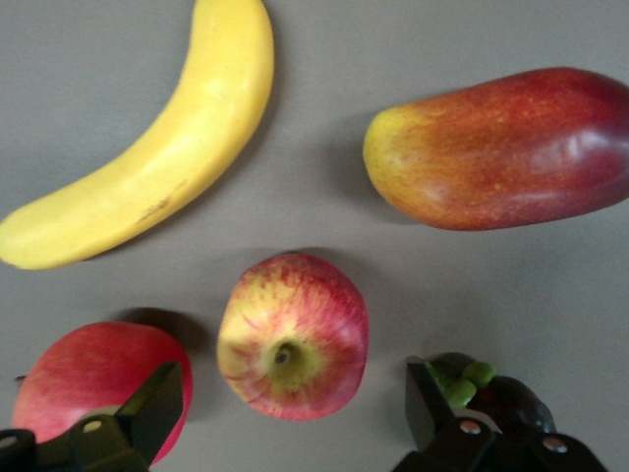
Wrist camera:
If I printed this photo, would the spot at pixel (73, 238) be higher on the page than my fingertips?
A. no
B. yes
B
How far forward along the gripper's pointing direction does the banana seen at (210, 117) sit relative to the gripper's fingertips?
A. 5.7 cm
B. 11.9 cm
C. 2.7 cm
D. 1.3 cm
D
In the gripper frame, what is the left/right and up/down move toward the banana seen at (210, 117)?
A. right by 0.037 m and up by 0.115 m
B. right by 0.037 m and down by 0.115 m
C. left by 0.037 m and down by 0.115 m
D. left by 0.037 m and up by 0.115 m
D
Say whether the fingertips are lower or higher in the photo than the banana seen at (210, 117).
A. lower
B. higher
A
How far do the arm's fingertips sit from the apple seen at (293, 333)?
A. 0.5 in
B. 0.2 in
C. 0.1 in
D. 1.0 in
D
